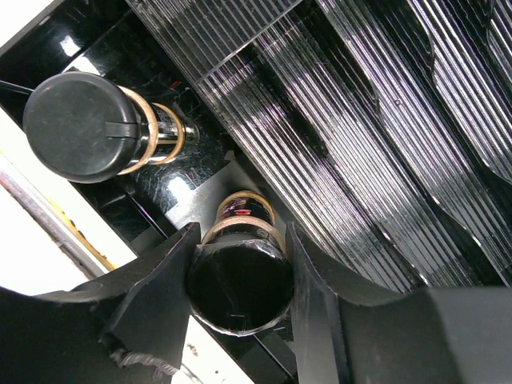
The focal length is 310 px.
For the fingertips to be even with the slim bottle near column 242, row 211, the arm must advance 2 cm.
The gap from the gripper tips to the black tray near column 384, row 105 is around 14 cm.
